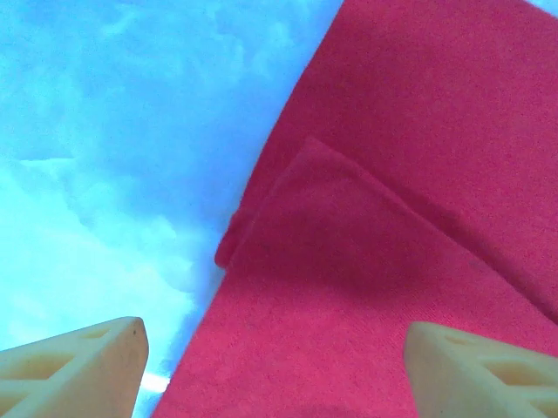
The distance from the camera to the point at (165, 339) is 0.140 m.
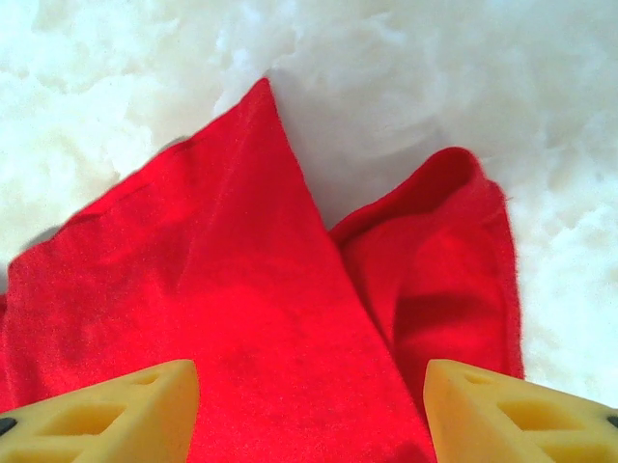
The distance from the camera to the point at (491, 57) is 0.153 m.
